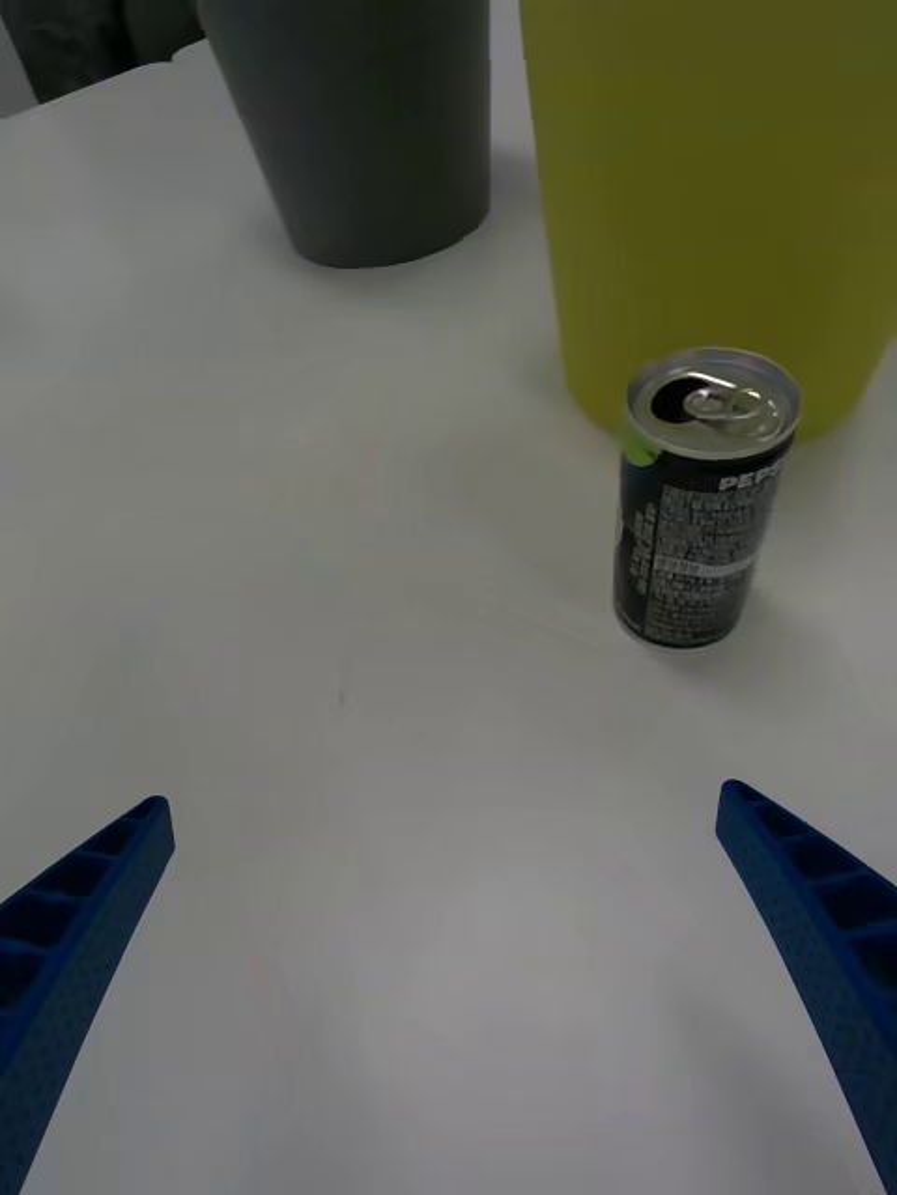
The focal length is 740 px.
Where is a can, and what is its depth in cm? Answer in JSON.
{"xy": [701, 454], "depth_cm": 21.0}
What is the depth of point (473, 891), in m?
0.232
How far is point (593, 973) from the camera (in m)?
0.214
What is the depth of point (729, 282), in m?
0.272
